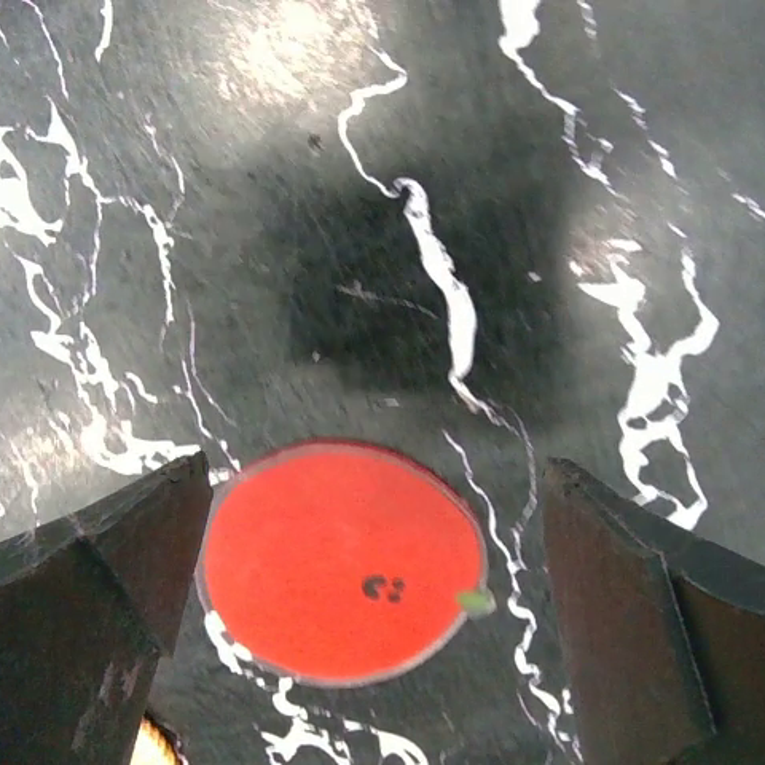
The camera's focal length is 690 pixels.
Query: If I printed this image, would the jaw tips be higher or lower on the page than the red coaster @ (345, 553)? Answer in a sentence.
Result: The jaw tips are higher in the image.
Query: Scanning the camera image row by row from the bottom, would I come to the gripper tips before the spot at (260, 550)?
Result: Nope.
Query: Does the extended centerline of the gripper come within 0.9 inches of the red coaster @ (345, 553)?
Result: nope
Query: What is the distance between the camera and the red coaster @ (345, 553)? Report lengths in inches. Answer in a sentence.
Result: In this image, the depth of the red coaster @ (345, 553) is roughly 7.7 inches.
